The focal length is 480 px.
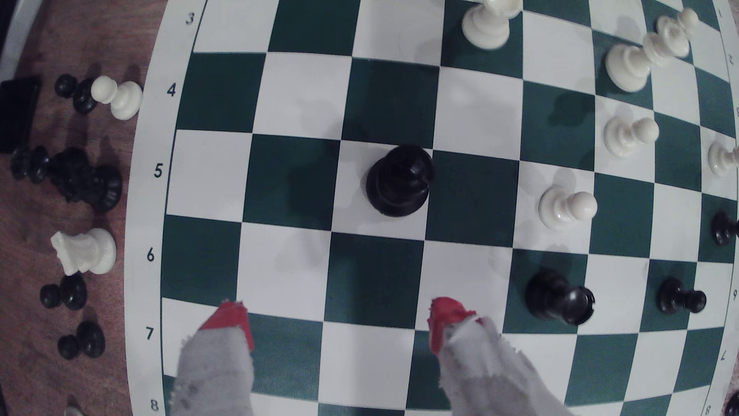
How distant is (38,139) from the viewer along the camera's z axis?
0.182 m

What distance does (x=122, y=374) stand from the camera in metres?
0.183

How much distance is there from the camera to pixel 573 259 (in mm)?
193

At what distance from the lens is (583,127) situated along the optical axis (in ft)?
0.637

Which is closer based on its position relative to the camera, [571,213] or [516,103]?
[571,213]

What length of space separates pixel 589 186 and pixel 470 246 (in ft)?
0.202

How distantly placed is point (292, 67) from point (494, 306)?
131 millimetres

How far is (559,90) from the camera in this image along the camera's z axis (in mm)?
194

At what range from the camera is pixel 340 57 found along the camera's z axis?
0.189 meters

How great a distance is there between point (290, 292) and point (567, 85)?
0.151 meters

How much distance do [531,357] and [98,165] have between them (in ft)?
0.713

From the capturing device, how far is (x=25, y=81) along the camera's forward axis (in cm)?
17.7

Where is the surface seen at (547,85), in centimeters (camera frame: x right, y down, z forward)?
(7.1, -5.9, 19.4)

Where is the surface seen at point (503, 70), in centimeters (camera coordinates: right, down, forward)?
(5.0, -6.4, 19.3)

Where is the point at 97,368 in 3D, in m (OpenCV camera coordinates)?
(-0.146, 0.076, 0.182)

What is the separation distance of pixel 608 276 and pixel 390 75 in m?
0.131

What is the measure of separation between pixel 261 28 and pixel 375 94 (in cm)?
6.0

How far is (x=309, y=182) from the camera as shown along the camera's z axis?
18.8 centimetres

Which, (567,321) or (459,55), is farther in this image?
(459,55)

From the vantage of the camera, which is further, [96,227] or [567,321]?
[96,227]

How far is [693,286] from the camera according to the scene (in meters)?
0.197
